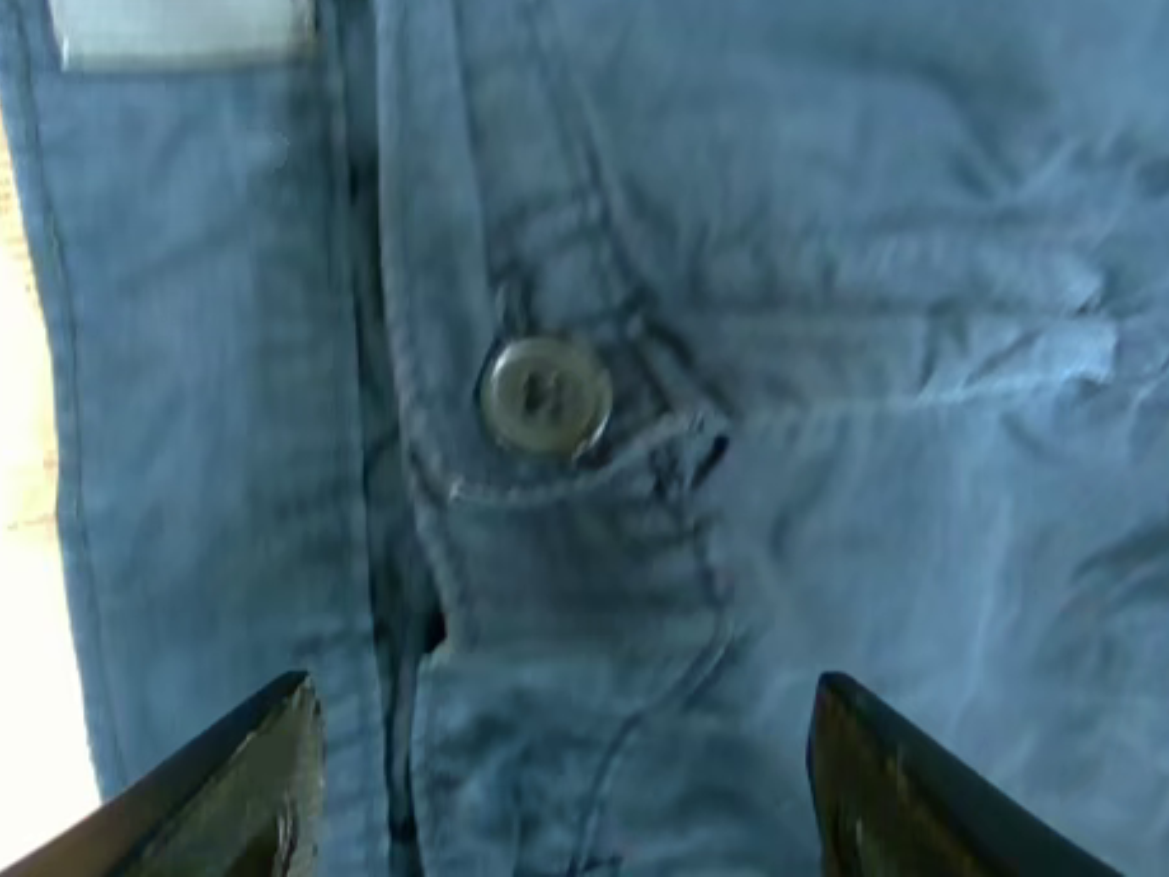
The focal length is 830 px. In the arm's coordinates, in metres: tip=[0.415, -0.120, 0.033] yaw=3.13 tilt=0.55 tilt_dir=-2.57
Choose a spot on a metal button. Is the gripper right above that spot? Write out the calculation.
Metal button: at (547, 382)
Where the gripper would land: (461, 605)
Offset right in the picture ≈ 0.014 m
Offset up in the picture ≈ 0.034 m
Picture right, in the arm's axes = (cos(yaw), sin(yaw)) = (cos(3.13), sin(3.13)) = (-1.000, 0.012)
Picture up, in the arm's axes = (-sin(yaw), cos(yaw)) = (-0.012, -1.000)
Move = offset right · picture right + offset up · picture up = 0.014 · (-1.000, 0.012) + 0.034 · (-0.012, -1.000) = (-0.014, -0.034) m
New position = tip + move = (0.415, -0.120) + (-0.014, -0.034) = (0.401, -0.154) m
Distance to move = √((-0.014)² + (-0.034)²) = 0.037 m
Lined up (within 0.02 m)? 0.037 ≥ 0.02, so no
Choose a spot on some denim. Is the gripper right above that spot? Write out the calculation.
Denim: at (936, 212)
Where the gripper would land: (461, 605)
Offset right in the picture ≈ 0.089 m
Offset up in the picture ≈ 0.063 m
Picture right, in the arm's axes = (cos(yaw), sin(yaw)) = (cos(3.13), sin(3.13)) = (-1.000, 0.012)
Picture up, in the arm's axes = (-sin(yaw), cos(yaw)) = (-0.012, -1.000)
Move = offset right · picture right + offset up · picture up = 0.089 · (-1.000, 0.012) + 0.063 · (-0.012, -1.000) = (-0.090, -0.062) m
New position = tip + move = (0.415, -0.120) + (-0.090, -0.062) = (0.325, -0.182) m
Distance to move = √((-0.090)² + (-0.062)²) = 0.109 m
Lined up (within 0.02 m)? 0.109 ≥ 0.02, so no
